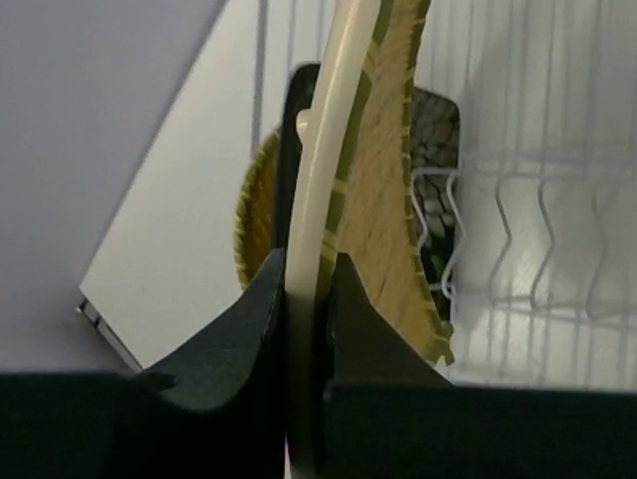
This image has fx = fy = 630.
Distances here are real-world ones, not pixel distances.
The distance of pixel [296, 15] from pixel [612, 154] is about 298 millimetres.
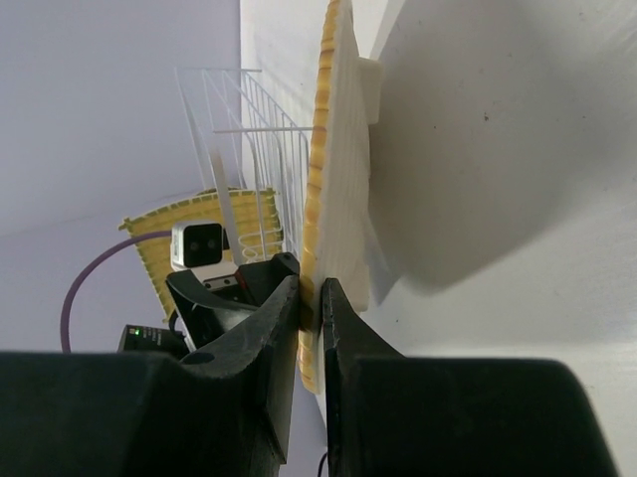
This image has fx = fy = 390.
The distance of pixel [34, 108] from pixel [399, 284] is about 678 millimetres.
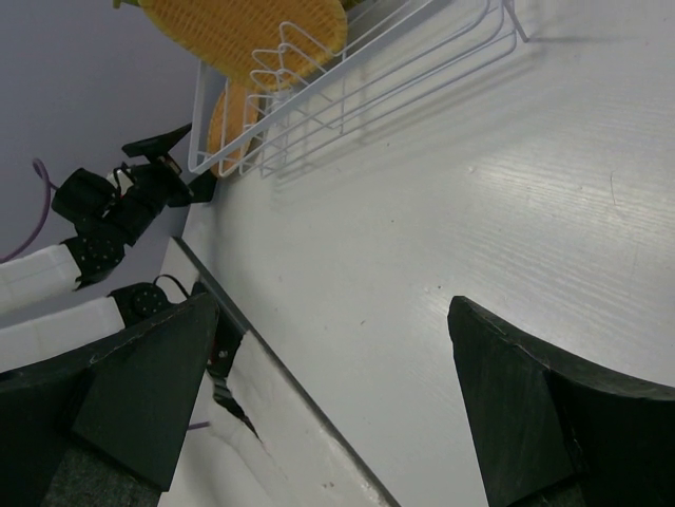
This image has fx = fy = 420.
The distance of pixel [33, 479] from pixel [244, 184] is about 611 millimetres.
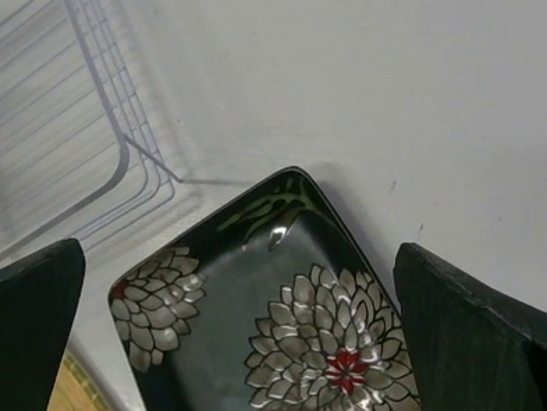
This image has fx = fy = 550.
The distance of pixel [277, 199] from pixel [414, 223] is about 95 millimetres.
